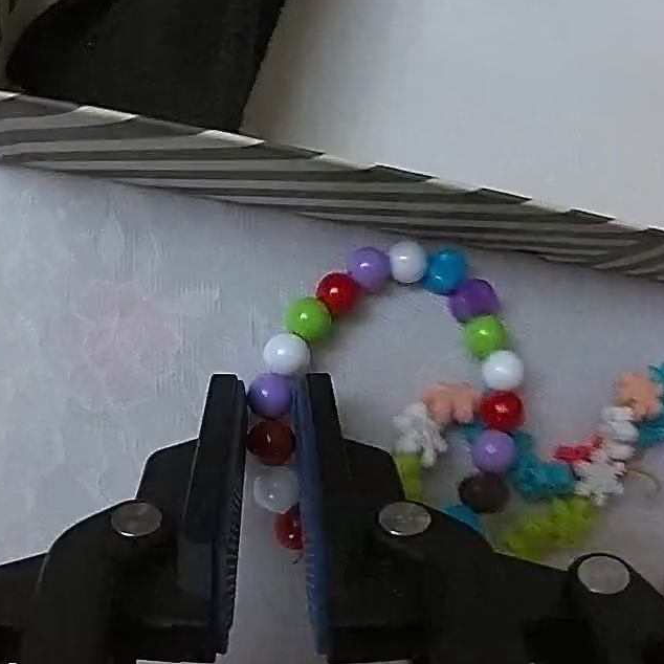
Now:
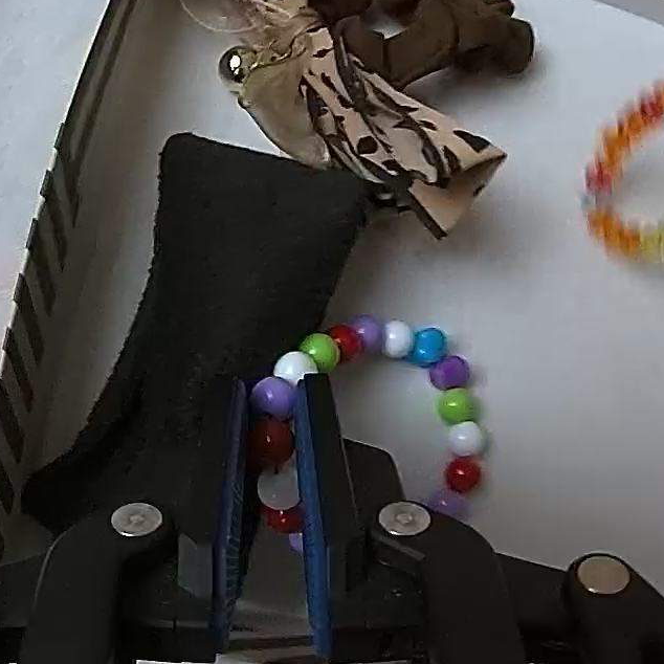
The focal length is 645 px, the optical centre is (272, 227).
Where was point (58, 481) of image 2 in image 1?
[51, 34]
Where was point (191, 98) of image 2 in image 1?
out of view
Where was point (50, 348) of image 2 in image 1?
out of view
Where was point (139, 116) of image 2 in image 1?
out of view
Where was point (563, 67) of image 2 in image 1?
out of view
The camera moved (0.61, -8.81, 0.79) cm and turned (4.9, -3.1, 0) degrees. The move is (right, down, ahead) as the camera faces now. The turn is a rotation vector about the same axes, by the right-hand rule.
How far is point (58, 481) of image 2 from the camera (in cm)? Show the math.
In image 1: (51, 34)
Lens distortion: too large to triangulate
Depth ≈ 13.1 cm
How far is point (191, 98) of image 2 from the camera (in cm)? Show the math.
In image 1: out of view, so can't triangulate
Depth ≈ 18.6 cm
